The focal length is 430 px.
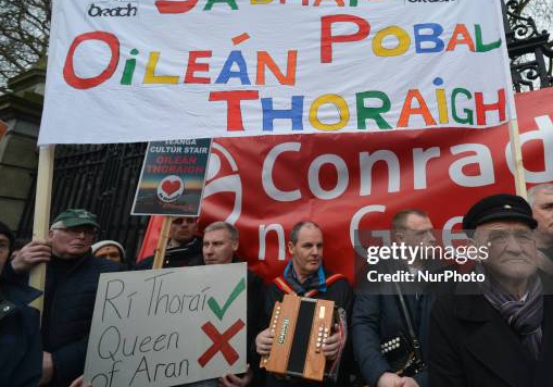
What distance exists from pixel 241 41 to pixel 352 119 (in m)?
0.84

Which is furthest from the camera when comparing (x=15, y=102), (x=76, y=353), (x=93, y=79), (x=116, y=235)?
(x=15, y=102)

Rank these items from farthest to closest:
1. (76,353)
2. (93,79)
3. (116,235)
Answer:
(116,235) > (93,79) > (76,353)

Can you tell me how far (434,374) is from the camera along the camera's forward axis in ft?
4.91

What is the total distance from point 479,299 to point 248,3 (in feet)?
7.11

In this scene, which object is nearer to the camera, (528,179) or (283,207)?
(528,179)

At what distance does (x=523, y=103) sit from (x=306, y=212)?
1.66 metres

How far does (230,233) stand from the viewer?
2.71 m

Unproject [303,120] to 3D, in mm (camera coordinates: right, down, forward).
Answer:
(156, -417, 2417)

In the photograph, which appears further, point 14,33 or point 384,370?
point 14,33

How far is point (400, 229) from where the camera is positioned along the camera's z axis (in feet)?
7.49

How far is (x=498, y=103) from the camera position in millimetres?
2286

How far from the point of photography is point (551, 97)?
2.75 m

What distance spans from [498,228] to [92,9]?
8.73 ft

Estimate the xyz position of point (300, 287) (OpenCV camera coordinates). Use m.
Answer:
(0.13, 0.51, 2.34)

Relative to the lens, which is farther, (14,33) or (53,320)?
(14,33)

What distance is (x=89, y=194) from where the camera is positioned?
5.36m

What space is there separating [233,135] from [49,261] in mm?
1217

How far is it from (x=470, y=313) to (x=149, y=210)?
2032mm

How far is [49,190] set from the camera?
7.75 feet

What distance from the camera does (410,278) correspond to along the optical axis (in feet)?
6.53

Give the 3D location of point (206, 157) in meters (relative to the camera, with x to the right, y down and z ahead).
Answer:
(-0.48, -0.25, 3.00)

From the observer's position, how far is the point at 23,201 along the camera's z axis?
589cm
